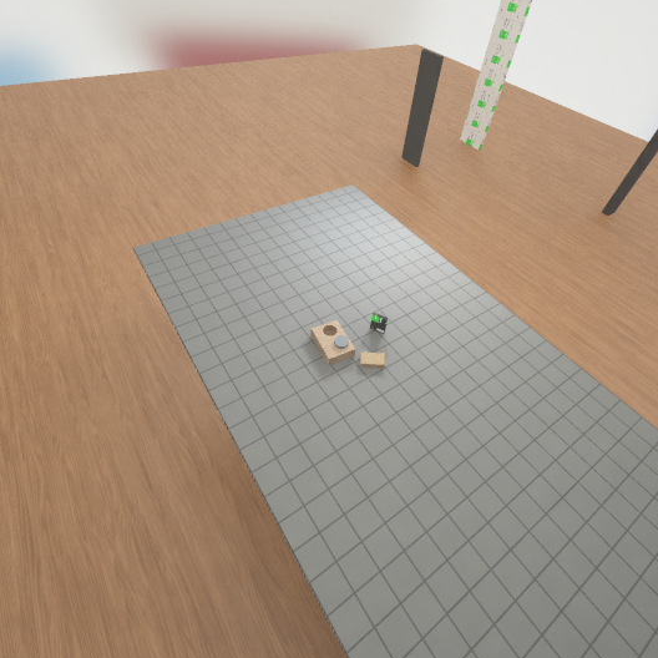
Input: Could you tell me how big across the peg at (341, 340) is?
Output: 3.7 centimeters
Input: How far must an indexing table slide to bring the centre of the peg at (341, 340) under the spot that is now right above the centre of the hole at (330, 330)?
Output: 4.9 centimeters
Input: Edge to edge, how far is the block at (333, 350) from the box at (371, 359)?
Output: 1.4 centimeters
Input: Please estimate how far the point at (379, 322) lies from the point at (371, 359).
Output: 11.0 centimeters
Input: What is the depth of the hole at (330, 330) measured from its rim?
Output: 2.0 centimeters
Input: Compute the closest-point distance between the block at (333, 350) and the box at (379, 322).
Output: 8.1 centimeters
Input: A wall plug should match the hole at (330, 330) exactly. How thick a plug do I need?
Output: 3.7 centimeters
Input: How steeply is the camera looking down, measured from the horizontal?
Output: 50°
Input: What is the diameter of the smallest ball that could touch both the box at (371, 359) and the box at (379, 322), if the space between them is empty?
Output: 7.7 centimeters
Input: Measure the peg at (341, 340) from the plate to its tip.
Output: 0.9 centimeters
